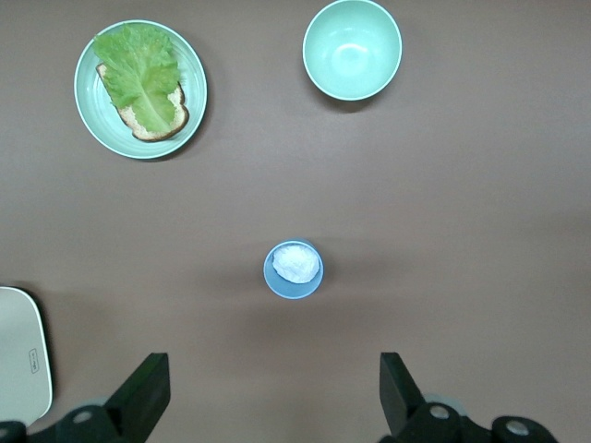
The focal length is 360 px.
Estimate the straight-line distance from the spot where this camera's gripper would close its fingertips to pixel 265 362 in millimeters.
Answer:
468

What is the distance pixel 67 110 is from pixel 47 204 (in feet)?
0.508

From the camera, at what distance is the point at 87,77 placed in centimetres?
53.7

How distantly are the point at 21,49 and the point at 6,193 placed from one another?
22.6cm

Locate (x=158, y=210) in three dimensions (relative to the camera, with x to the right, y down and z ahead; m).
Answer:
(-0.225, -0.024, 0.573)

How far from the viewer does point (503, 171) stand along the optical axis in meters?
0.550

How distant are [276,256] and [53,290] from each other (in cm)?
38.2

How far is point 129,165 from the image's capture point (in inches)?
22.26

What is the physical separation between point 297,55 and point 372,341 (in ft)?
1.537

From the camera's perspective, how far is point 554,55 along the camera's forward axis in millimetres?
528

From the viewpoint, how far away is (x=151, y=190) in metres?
0.569

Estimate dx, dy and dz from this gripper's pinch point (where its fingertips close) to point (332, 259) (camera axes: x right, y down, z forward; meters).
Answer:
(0.066, -0.007, 0.410)

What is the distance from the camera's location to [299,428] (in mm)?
611

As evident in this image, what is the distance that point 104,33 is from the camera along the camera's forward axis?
1.695 ft

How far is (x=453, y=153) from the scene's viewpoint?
54.9 cm

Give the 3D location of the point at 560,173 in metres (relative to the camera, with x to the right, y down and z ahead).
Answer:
(0.406, -0.081, 0.548)

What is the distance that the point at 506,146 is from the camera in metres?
0.546

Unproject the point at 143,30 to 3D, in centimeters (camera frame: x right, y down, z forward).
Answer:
(-22.5, -28.3, 51.5)

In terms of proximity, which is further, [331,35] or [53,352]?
[53,352]

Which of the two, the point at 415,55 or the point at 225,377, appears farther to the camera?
the point at 225,377

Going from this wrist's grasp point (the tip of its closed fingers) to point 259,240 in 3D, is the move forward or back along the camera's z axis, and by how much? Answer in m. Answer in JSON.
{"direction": "forward", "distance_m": 0.410}

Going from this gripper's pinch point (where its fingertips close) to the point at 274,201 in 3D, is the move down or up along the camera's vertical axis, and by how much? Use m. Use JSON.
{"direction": "up", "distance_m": 0.100}

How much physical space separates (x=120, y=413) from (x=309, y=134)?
1.603ft

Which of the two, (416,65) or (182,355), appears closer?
(416,65)

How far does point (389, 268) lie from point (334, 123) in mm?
244
